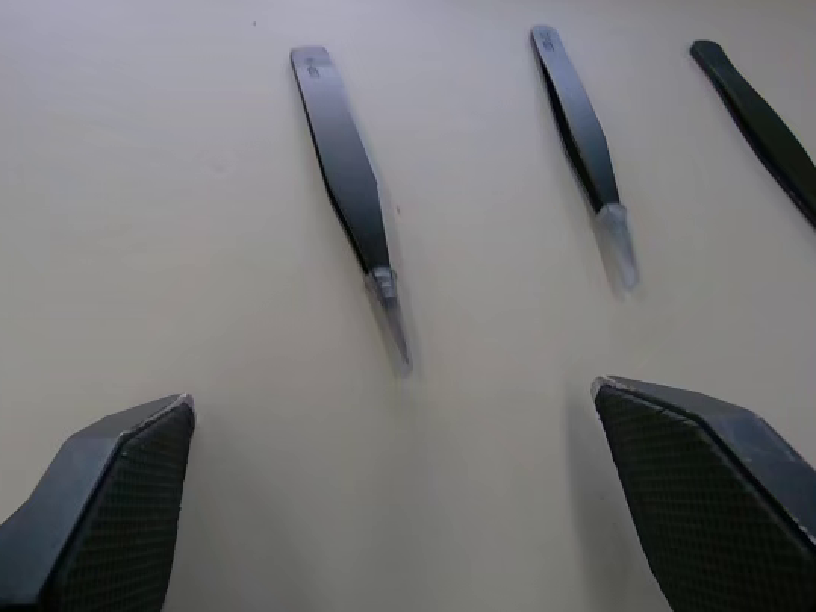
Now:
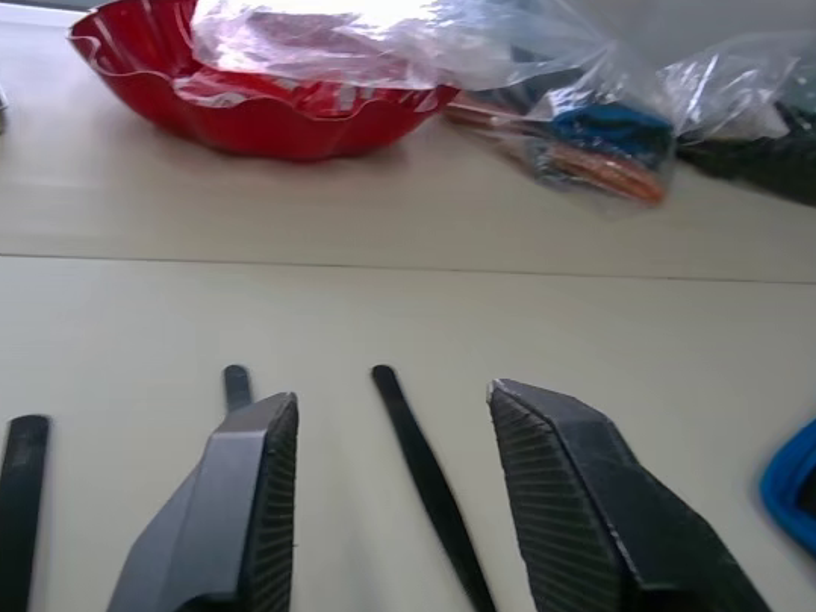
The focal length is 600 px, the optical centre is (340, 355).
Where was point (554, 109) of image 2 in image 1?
out of view
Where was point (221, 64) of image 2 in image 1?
out of view
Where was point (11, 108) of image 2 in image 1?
out of view
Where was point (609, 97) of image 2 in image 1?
out of view
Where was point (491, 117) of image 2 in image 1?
out of view
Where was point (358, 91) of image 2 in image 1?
out of view
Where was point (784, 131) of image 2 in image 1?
out of view
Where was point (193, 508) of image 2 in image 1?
on the gripper
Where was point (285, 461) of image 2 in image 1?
on the gripper
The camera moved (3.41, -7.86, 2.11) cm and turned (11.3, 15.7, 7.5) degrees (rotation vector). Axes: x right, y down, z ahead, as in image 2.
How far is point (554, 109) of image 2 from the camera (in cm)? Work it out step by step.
Same point in image 1: out of view, so can't triangulate
Depth by eye ≈ 34.0 cm
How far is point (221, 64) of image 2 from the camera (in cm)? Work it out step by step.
Same point in image 1: out of view, so can't triangulate
Depth by eye ≈ 28.5 cm
